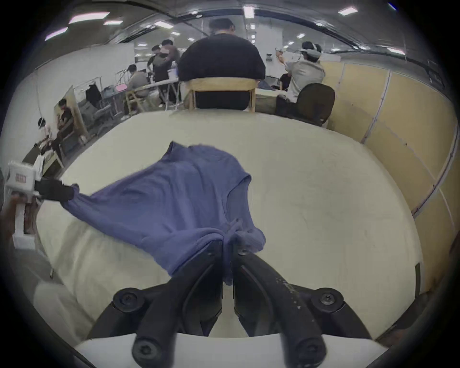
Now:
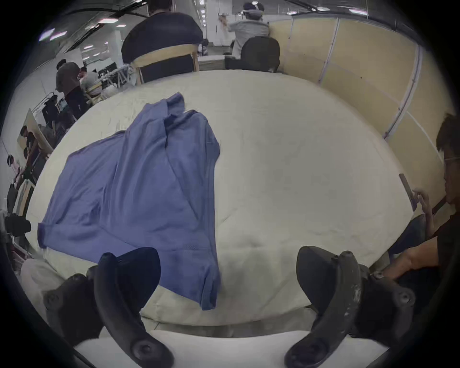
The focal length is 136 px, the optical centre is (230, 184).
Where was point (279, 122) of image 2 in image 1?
[345, 226]
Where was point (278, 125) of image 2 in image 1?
[344, 230]
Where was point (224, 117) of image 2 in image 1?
[301, 212]
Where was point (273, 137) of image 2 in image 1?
[339, 248]
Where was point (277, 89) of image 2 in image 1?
[339, 165]
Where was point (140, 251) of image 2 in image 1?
on the gripper
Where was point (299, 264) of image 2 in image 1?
on the gripper
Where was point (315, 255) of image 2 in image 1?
on the gripper
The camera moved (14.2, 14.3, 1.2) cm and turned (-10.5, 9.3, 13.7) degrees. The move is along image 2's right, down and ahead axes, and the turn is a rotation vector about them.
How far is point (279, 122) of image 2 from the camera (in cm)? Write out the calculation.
Same point in image 1: (345, 226)
Lens distortion: too large to triangulate
Depth ≈ 30.7 cm
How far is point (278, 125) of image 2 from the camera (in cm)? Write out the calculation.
Same point in image 1: (344, 230)
Lens distortion: too large to triangulate
Depth ≈ 29.8 cm
